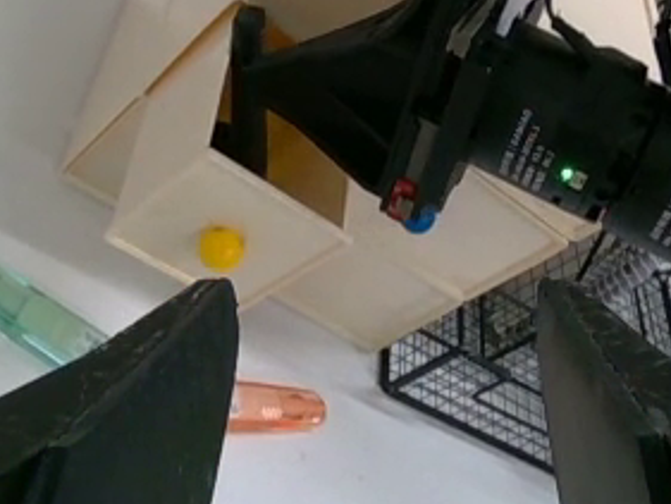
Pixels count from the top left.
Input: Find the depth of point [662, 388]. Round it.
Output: It's 9 centimeters away.
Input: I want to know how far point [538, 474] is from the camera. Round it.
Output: Close to 67 centimeters.
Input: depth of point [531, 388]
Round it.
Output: Roughly 70 centimeters.
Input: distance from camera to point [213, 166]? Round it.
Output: The camera is 36 centimeters from point [213, 166].
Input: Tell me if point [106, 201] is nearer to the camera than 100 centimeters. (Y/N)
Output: Y
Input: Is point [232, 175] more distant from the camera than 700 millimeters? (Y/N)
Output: N
